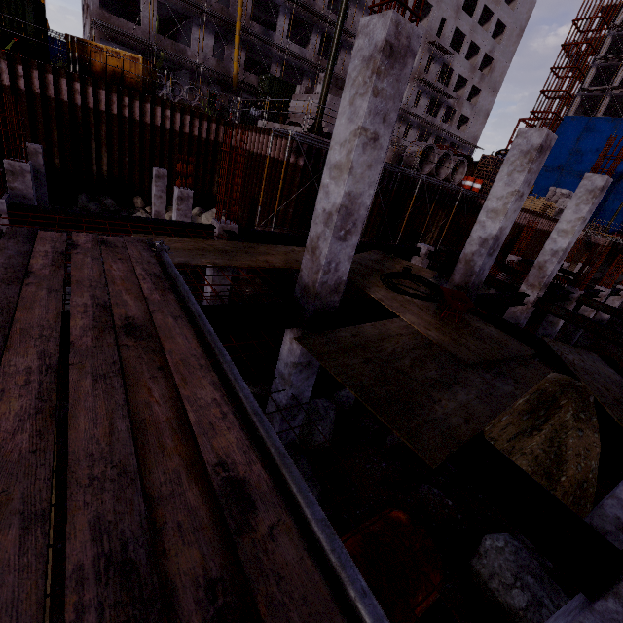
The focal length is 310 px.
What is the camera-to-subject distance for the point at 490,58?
48.9 m

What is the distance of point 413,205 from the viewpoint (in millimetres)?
19281

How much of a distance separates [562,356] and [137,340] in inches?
310

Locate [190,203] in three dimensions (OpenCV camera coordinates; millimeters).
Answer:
(-5021, -4457, 12906)

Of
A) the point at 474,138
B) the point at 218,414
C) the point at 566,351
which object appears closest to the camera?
the point at 218,414

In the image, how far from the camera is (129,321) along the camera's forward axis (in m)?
1.66

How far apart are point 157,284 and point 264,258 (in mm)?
5444

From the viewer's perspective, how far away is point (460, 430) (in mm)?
3564

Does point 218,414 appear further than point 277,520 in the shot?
Yes

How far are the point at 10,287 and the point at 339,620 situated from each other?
2.07m

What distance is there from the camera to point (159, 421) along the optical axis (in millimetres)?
1153

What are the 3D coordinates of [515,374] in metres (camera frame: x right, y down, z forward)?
(3.41, 1.05, 5.21)

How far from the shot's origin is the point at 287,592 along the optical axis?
0.77 meters

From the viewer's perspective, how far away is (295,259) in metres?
7.97

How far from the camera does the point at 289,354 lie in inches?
240

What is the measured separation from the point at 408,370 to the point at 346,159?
318 centimetres

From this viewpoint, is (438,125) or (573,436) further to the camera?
(438,125)

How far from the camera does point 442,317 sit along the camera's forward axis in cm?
662

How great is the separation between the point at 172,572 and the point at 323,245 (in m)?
4.64

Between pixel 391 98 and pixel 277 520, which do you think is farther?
pixel 391 98

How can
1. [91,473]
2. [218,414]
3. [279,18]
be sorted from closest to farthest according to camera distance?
[91,473]
[218,414]
[279,18]

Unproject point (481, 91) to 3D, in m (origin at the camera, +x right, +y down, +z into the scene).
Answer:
(27.18, -35.28, 49.84)

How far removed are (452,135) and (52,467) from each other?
61644 mm
